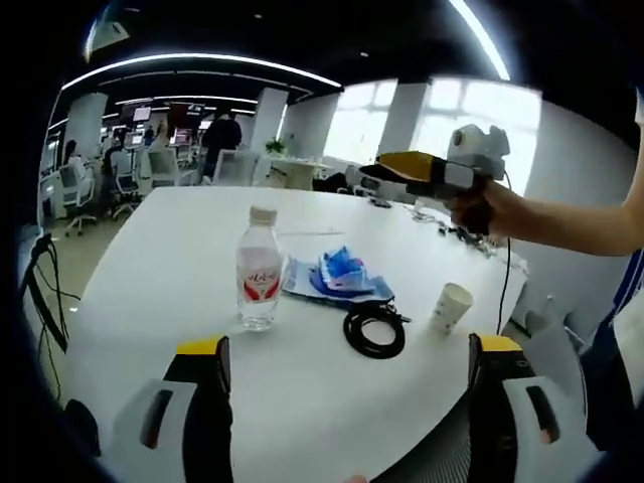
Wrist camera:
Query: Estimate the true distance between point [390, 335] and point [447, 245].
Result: About 75.8 cm apart.
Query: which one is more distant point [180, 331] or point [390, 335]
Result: Point [390, 335] is the farther one.
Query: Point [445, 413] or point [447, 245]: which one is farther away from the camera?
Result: Point [447, 245] is further.
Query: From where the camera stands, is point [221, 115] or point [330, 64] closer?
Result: The nearer one is point [221, 115].
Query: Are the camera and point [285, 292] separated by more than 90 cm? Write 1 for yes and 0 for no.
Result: 0
